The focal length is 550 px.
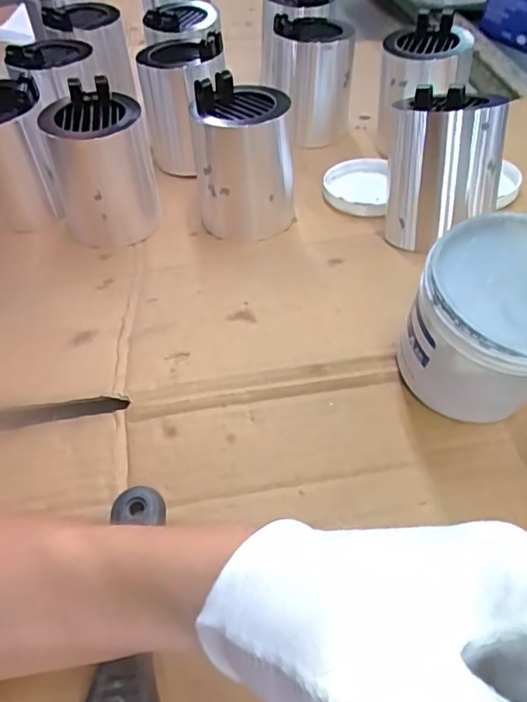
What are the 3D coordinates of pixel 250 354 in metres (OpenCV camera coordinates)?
(-0.008, 0.002, 0.334)

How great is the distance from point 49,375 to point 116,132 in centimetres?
22.8

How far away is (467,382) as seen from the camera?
0.274 m

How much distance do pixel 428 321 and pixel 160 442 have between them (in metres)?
0.156

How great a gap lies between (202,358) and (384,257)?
20.2cm

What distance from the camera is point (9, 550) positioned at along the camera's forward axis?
195mm

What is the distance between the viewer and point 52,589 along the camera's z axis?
18.6 centimetres

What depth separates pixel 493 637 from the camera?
0.430 feet

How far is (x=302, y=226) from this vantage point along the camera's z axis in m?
0.533

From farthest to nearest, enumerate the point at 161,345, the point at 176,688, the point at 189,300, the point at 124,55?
the point at 124,55, the point at 189,300, the point at 161,345, the point at 176,688

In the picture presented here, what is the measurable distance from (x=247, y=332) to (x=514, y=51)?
0.696 metres

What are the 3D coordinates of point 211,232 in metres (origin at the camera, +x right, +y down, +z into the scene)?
(-0.051, -0.115, 0.526)

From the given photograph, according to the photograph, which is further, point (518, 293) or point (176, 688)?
point (518, 293)

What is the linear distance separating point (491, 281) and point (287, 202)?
286 millimetres

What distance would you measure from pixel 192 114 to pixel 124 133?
0.059 metres

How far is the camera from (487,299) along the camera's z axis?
0.262 meters

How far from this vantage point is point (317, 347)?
0.334 metres

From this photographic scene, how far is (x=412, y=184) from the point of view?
1.469ft

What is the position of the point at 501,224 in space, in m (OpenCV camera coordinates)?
(0.121, -0.064, 0.278)

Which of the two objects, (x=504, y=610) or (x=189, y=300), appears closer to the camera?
(x=504, y=610)

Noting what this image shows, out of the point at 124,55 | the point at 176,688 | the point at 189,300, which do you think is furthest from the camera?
the point at 124,55

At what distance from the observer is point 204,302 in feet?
1.322

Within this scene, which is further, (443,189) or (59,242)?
(59,242)
